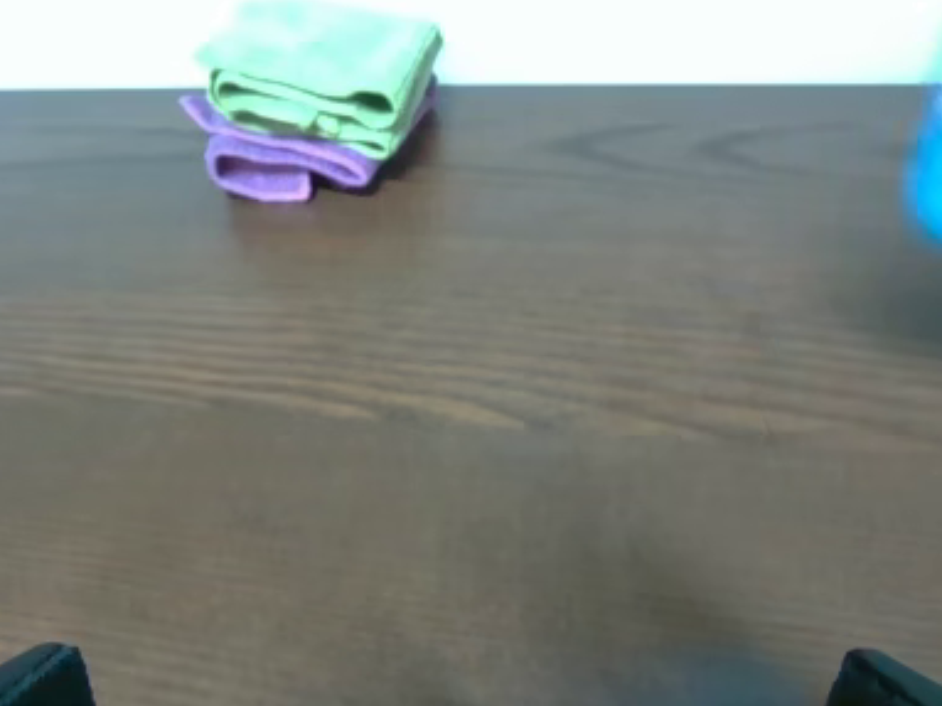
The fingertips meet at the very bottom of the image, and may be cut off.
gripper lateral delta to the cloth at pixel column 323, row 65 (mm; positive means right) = -73
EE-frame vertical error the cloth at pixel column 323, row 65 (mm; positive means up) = 48
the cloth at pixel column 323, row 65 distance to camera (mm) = 455
